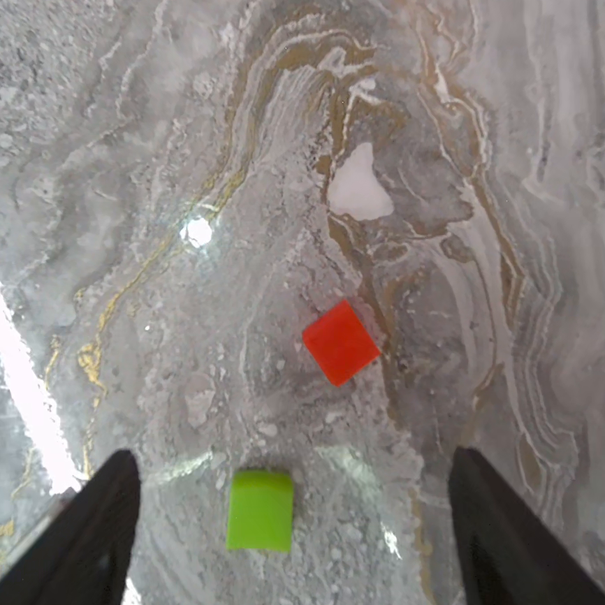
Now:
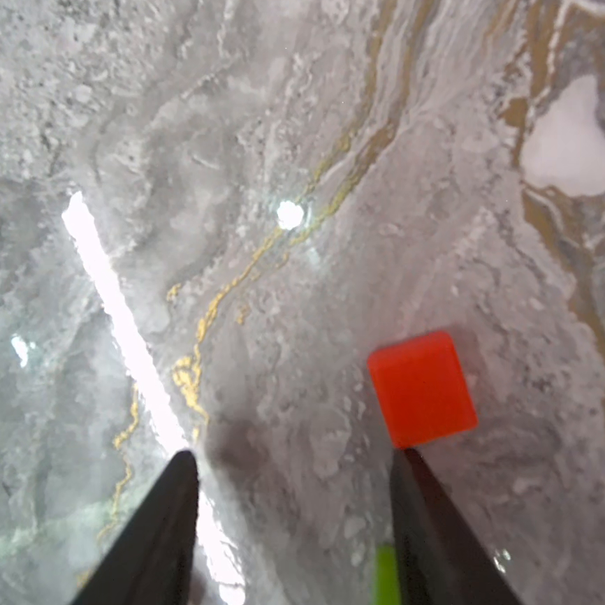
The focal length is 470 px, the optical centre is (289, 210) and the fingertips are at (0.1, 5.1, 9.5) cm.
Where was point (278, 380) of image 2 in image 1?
[161, 356]
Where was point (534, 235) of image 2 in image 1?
[336, 246]
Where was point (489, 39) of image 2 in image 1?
[306, 115]
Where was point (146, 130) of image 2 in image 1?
[57, 171]
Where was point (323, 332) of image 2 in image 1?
[194, 319]
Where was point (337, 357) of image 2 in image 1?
[205, 336]
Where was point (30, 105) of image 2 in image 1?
out of view
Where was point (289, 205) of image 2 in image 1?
[170, 227]
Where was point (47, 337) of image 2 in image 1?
out of view
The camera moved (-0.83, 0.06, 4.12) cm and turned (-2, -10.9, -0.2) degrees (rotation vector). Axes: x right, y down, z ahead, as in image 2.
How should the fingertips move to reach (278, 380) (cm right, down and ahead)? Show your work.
Match in image 1: (161, 356)
Lens distortion: small
With the camera's turn undone = (161, 356) rotated by (2, 10.9, 0.2) degrees = (254, 333)
Parallax in y = 333 - 380 = -47 px
Pixels from centre = 333 - 210 = 123 px
Depth = (focal length * move down - pixels from centre * move ahead) / parallax = (470 * 0.06 - 123 * 4.12) / (-47) = (28.2 - 506.76) / (-47) = -478.56 / (-47) = 10.2 cm
Right of the camera ~ -0.2 cm
Down from the camera ~ 3.4 cm
Offset = (right, down, depth) - fingertips = (-0.2, 3.4, 10.2) - (0.1, 5.1, 9.5) = (-0.3, -1.7, 0.7) cm
Between the fingers? maybe
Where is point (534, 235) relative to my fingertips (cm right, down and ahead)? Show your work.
Match in image 1: (336, 246)
Lens distortion: small
With the camera's turn undone = (336, 246) rotated by (2, 10.9, 0.2) degrees = (429, 231)
Parallax in x = 429 - 534 = -105 px
Pixels from centre = 429 - 289 = 140 px
Depth = (focal length * move right - pixels from centre * move ahead) / parallax = (470 * (-0.83) - 140 * 4.12) / (-105) = (-390.1 - 576.8) / (-105) = -966.9 / (-105) = 9.2 cm
Right of the camera = (x - centre x) * depth / focal length = (534 - 289) * 9.2 / 470 = 4.8 cm
Down from the camera = (y - centre y) * depth / focal length = (235 - 210) * 9.2 / 470 = 0.5 cm
Offset = (right, down, depth) - fingertips = (4.8, 0.5, 9.2) - (0.1, 5.1, 9.5) = (4.7, -4.6, -0.3) cm
Between the fingers? no
